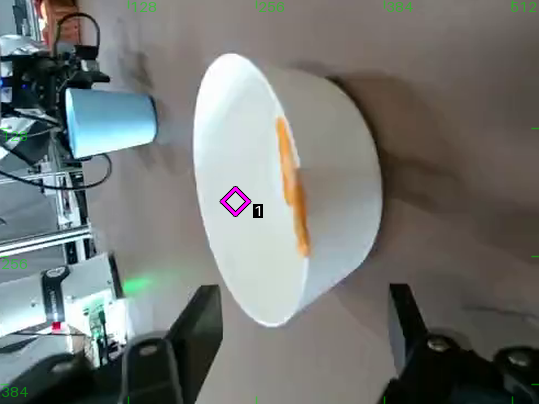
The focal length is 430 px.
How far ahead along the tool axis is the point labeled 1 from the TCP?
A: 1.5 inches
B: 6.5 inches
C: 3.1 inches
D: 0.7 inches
C
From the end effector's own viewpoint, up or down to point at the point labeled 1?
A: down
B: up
B
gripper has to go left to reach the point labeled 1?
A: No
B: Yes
B
